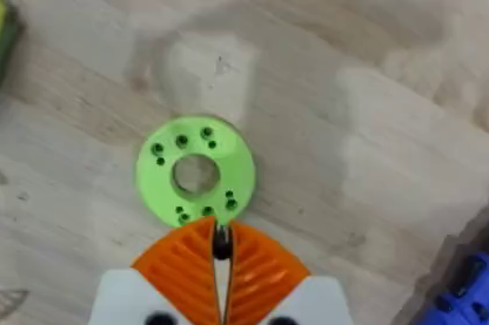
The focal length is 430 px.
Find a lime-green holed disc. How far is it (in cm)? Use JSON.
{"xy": [193, 135], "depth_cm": 31.0}
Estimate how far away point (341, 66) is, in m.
0.310
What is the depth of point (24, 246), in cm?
36.8
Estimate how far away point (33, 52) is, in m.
0.311
